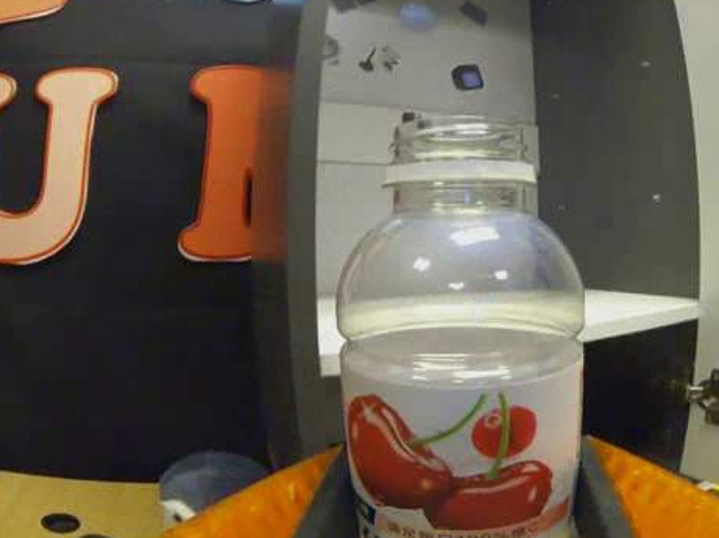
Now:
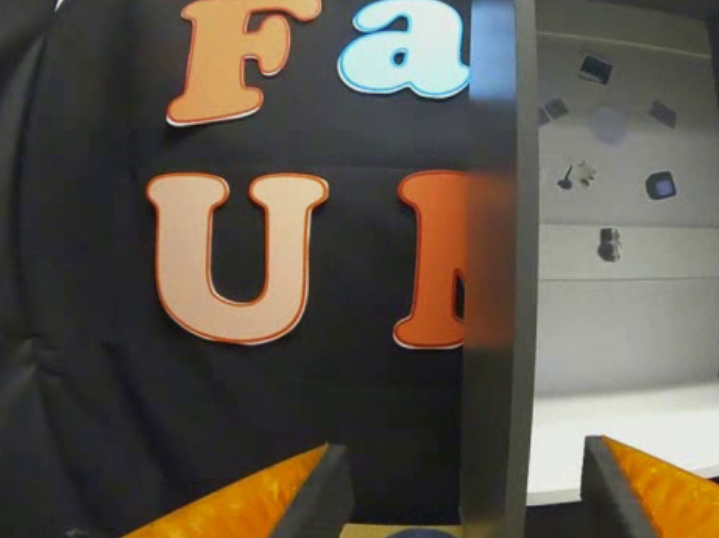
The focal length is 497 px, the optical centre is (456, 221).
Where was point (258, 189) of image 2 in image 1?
[45, 86]
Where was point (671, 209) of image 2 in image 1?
[477, 101]
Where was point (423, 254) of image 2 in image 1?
[213, 154]
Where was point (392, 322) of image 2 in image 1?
[177, 230]
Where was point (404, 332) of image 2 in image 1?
[190, 242]
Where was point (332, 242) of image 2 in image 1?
[119, 144]
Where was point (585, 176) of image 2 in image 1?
[388, 60]
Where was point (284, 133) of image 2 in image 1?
[84, 32]
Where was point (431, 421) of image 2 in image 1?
[221, 350]
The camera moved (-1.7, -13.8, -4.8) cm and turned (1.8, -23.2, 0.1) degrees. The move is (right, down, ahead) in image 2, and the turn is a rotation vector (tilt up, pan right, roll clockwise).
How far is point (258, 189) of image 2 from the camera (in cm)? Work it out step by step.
Match in image 1: (45, 86)
Lens distortion: too large to triangulate
Depth by eye ≈ 75.8 cm
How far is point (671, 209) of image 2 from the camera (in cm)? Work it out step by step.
Match in image 1: (477, 101)
Lens distortion: too large to triangulate
Depth by eye ≈ 62.9 cm
